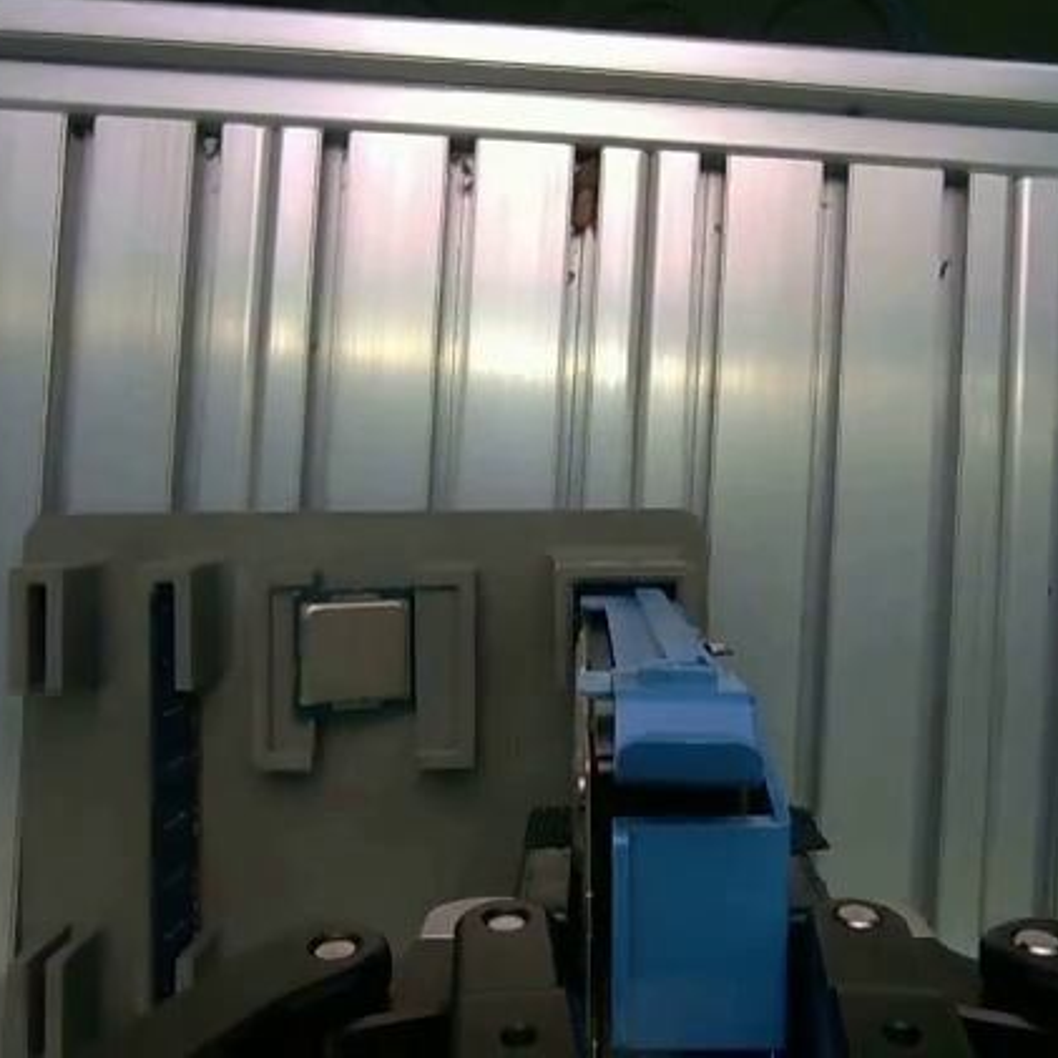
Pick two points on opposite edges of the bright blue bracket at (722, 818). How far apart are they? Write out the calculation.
Physical size ≈ 2.1 cm
Opposite edges: (613, 829), (788, 812)
Size in the image = sqrt((788 - 613)^2 + (829 - 812)^2) = 176 px
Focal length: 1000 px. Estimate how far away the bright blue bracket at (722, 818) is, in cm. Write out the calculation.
Distance = focal length * physical size / size in the image = 1000 * 2.1 / 176 = 11.9 cm
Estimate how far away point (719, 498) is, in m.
0.317
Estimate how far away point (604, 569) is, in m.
0.276
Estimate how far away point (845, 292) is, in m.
0.321
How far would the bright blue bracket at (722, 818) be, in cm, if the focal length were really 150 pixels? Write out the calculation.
Distance = focal length * physical size / size in the image = 150 * 2.1 / 176 = 1.8 cm
